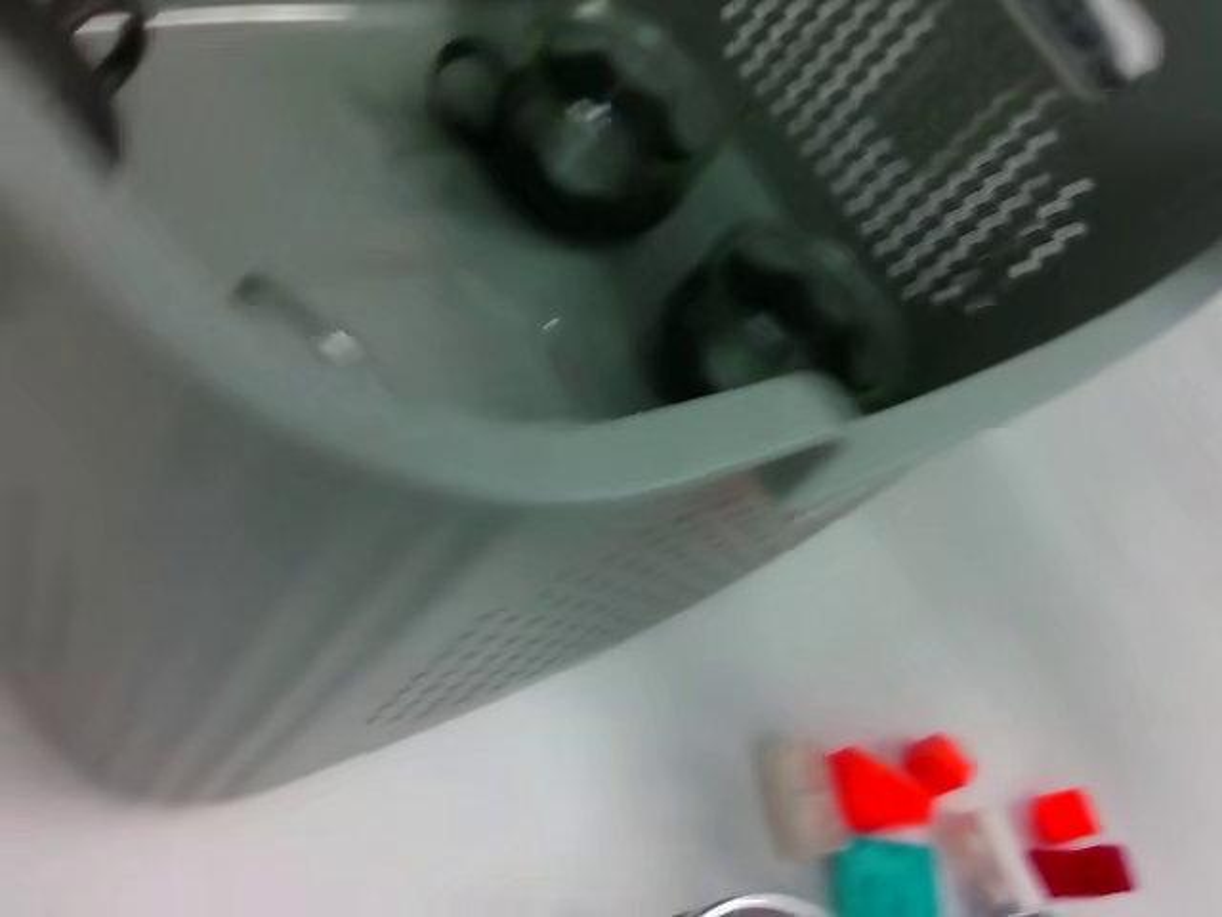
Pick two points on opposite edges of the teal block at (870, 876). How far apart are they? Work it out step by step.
True size ≈ 3.2 cm
Edges: (831, 876), (936, 876)
Size in the image = 936 − 831 = 105 px
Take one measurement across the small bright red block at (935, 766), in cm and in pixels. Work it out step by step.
True size ≈ 1.6 cm
Edges: (920, 782), (957, 746)
Size in the image = √((957 − 920)² + (782 − 746)²) = 52 px
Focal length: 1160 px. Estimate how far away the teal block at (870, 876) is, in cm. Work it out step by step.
Depth = focal length × true size / size in the image = 1160 × 3.2 / 105 = 35.4 cm
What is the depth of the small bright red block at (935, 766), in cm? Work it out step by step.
Depth = focal length × true size / size in the image = 1160 × 1.6 / 52 = 35.7 cm
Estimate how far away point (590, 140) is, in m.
0.406
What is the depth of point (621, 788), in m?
0.324
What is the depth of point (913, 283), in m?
0.456
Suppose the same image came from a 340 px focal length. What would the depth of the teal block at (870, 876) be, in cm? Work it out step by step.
Depth = focal length × true size / size in the image = 340 × 3.2 / 105 = 10.4 cm
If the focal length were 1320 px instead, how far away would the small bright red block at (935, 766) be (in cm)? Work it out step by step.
Depth = focal length × true size / size in the image = 1320 × 1.6 / 52 = 40.6 cm
